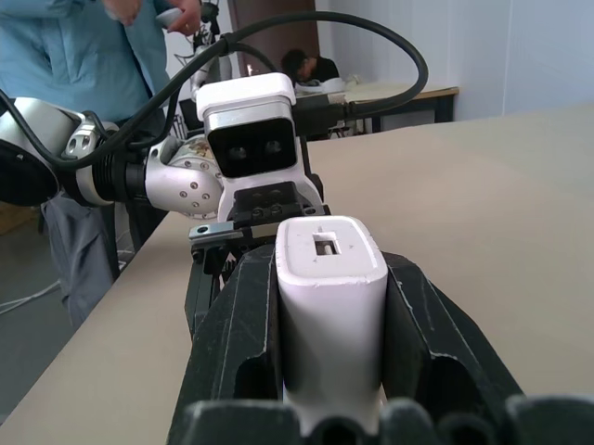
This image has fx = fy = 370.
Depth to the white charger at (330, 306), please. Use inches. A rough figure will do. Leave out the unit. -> 3
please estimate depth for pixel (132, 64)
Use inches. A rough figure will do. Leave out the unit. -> 38
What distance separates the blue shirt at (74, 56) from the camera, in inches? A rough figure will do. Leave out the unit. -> 34
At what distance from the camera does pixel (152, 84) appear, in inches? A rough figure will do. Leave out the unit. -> 40
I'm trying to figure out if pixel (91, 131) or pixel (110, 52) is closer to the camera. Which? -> pixel (91, 131)
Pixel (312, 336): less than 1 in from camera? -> no
